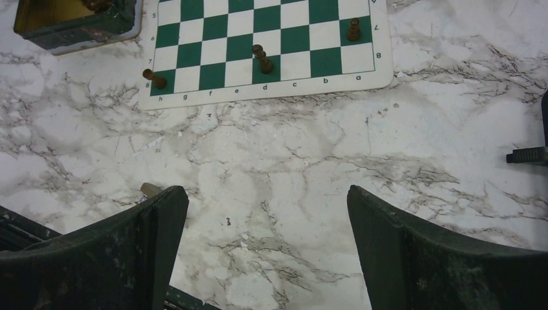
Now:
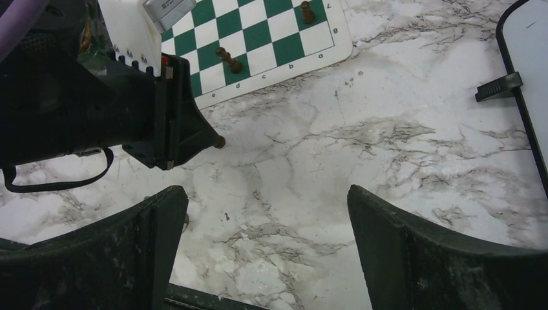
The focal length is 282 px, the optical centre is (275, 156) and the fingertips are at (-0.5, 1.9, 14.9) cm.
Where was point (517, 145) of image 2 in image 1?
[537, 214]
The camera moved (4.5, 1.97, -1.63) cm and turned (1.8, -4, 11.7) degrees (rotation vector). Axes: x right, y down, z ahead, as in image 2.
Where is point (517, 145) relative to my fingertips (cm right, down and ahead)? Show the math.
Match in image 1: (537, 214)
Lens distortion: small
Without the rotation = (537, 214) rotated by (-1.8, 4, -11.7) degrees = (585, 167)
Disparity in x = 585 - 517 = 68 px
Pixels from centre = 585 - 275 = 310 px
Depth = (focal length · move right - pixels from centre · move ahead) / disparity = (282 · 4.5 - 310 · (-1.63)) / 68 = (1269 - (-505.3)) / 68 = 1774.3 / 68 = 26.1 cm
Right of the camera ≈ 22.8 cm
Down from the camera ≈ -1.0 cm
From the fingertips = (right, down, depth) - fingertips = (22.8, -1.0, 26.1) - (-0.5, 1.9, 14.9) = (23.3, -2.9, 11.2) cm
Would closing now pinch that exact spot? no
